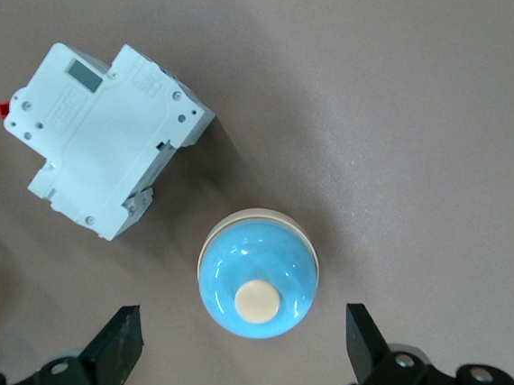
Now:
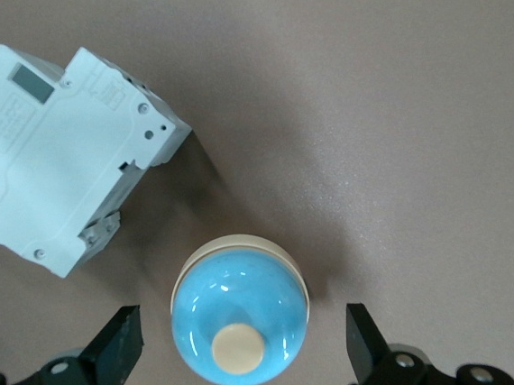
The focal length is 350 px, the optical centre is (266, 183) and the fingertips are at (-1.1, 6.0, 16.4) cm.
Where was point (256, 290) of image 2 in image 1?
[272, 253]
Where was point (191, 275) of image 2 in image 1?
[215, 242]
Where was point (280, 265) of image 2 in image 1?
[293, 234]
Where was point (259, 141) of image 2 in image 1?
[274, 125]
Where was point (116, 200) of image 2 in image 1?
[151, 176]
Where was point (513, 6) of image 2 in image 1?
[507, 1]
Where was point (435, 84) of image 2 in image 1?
[434, 73]
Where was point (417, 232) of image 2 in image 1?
[417, 207]
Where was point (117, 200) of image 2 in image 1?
[152, 176]
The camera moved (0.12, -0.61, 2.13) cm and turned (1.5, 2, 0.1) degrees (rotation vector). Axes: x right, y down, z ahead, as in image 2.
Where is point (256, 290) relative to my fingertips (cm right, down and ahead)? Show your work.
Same point in image 1: (272, 253)
Lens distortion: small
Without the rotation = (272, 253) rotated by (-1.5, -2, -0.1) degrees = (260, 263)
Shift in y = 263 - 290 = -27 px
Pixels from centre = 263 - 183 = 80 px
Depth = (focal length · move down - pixels from centre · move ahead) / shift = (350 · (-0.61) - 80 · 2.13) / (-27) = (-213.5 - 170.4) / (-27) = -383.9 / (-27) = 14.2 cm
Right of the camera = (x - centre x) · depth / focal length = (256 - 266) · 14.2 / 350 = -0.4 cm
Down from the camera = (y - centre y) · depth / focal length = (290 - 183) · 14.2 / 350 = 4.3 cm
From the fingertips = (right, down, depth) - fingertips = (-0.4, 4.3, 14.2) - (-1.1, 6.0, 16.4) = (0.7, -1.7, -2.2) cm
Between the fingers? no
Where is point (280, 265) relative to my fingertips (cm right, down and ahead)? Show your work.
Same point in image 1: (293, 234)
Lens distortion: small
Without the rotation = (293, 234) rotated by (-1.5, -2, -0.1) degrees = (281, 243)
Shift in y = 243 - 265 = -22 px
Pixels from centre = 243 - 183 = 60 px
Depth = (focal length · move down - pixels from centre · move ahead) / shift = (350 · (-0.61) - 60 · 2.13) / (-22) = (-213.5 - 127.8) / (-22) = -341.3 / (-22) = 15.5 cm
Right of the camera = (x - centre x) · depth / focal length = (280 - 266) · 15.5 / 350 = 0.6 cm
Down from the camera = (y - centre y) · depth / focal length = (265 - 183) · 15.5 / 350 = 3.6 cm
From the fingertips = (right, down, depth) - fingertips = (0.6, 3.6, 15.5) - (-1.1, 6.0, 16.4) = (1.7, -2.4, -0.9) cm
Between the fingers? no
